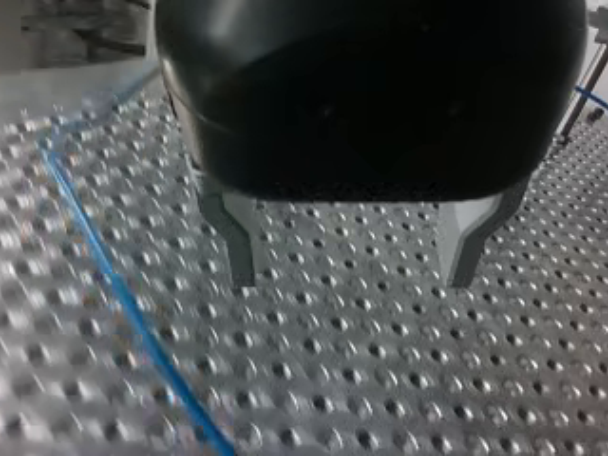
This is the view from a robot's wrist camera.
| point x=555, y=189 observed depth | 42.8 cm. |
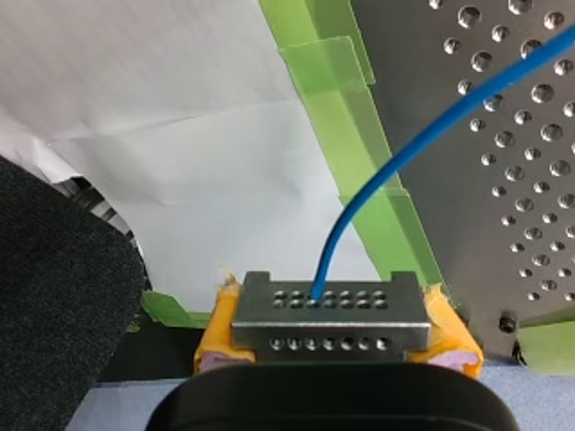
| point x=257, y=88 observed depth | 29.3 cm. |
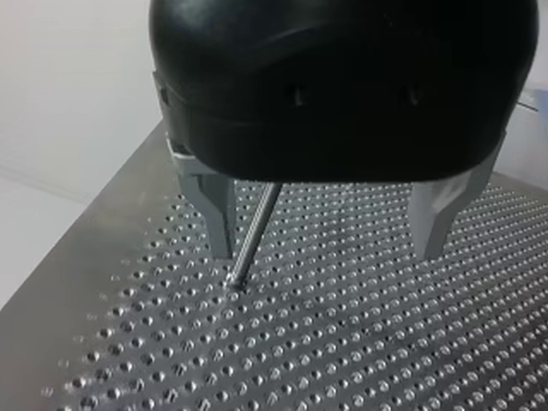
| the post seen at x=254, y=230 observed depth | 38.1 cm. |
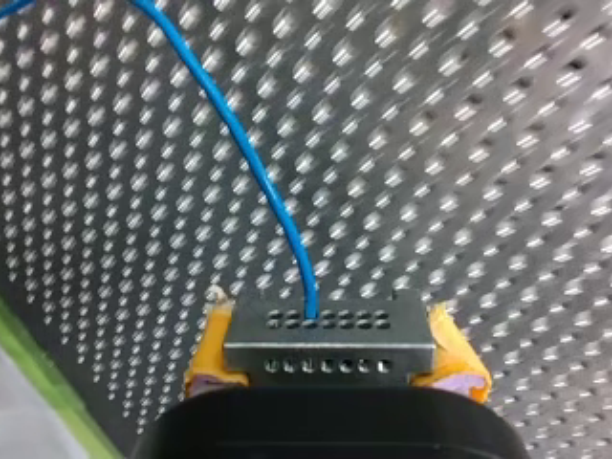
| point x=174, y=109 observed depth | 28.9 cm. |
